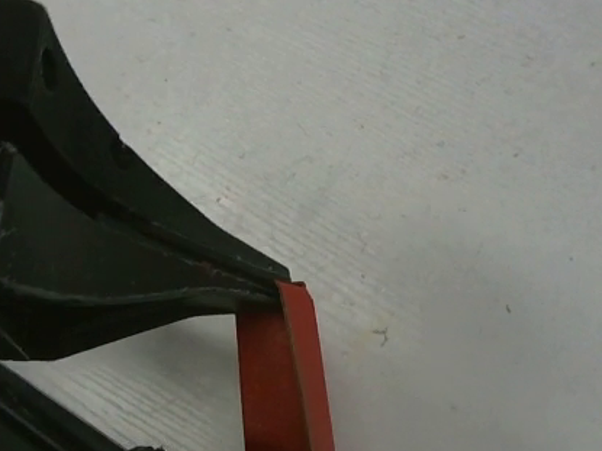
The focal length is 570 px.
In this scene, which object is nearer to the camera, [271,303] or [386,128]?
[271,303]

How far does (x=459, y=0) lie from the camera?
292 mm

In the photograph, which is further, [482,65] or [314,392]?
[482,65]

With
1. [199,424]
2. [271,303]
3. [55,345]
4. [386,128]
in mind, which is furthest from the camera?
[386,128]

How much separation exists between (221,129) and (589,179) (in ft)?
0.581

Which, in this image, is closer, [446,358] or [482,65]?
[446,358]

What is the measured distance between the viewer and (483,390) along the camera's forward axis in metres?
0.252

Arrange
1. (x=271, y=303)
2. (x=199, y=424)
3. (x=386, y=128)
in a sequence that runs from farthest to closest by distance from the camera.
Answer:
(x=386, y=128), (x=199, y=424), (x=271, y=303)

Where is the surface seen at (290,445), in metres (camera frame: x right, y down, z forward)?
(-0.003, 0.068, 0.175)

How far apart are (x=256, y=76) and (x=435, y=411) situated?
17.9 cm

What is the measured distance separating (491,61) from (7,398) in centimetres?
27.9

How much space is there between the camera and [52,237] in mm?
107

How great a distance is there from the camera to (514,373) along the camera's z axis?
0.253 meters

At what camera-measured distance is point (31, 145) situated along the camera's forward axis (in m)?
0.105

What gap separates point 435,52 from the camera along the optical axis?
0.938 ft

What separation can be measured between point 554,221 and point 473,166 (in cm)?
4.5

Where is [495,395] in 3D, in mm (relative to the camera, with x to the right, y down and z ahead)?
(86, 75, 252)

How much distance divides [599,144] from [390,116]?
0.330 feet

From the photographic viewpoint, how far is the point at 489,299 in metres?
0.260

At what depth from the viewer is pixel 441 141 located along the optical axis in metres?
0.276

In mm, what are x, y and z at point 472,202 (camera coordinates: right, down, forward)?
(80, -11, 270)

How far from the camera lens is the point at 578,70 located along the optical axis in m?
0.283

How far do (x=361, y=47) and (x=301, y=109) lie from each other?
4.5cm
